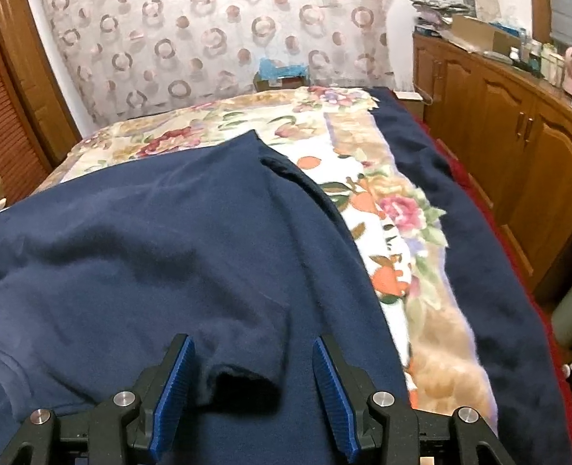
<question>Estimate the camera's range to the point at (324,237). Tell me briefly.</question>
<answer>0.2 m.</answer>
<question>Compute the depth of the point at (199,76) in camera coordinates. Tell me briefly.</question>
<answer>Its depth is about 1.8 m.</answer>
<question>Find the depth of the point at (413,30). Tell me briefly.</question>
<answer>I'd say 1.6 m.</answer>
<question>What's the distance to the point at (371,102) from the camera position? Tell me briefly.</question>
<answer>Maybe 1.2 m.</answer>
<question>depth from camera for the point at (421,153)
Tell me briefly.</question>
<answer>Looks like 0.8 m.</answer>
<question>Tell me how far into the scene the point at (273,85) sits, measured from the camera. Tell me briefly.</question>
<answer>The depth is 1.7 m.</answer>
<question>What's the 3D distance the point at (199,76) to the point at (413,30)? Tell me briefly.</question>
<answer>approx 1.5 m</answer>
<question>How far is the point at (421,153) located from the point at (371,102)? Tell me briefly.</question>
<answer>roughly 0.5 m</answer>
